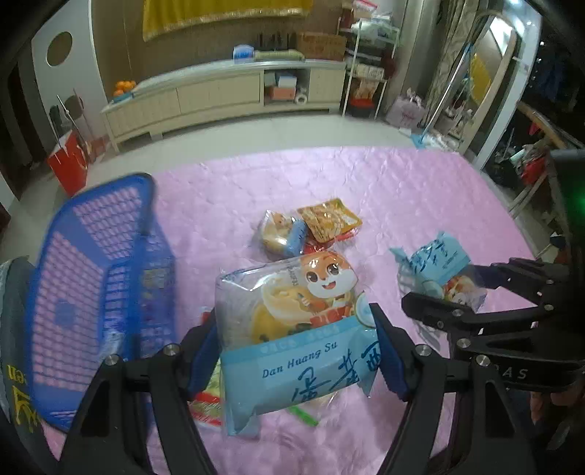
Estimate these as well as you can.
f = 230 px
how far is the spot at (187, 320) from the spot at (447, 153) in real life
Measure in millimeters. approx. 731 mm
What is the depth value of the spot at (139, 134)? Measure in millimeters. approx. 1116 mm
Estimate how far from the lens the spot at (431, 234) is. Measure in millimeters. approx. 331 mm
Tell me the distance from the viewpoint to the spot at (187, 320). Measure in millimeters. approx. 232 mm
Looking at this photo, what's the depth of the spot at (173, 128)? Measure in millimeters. approx. 1198 mm
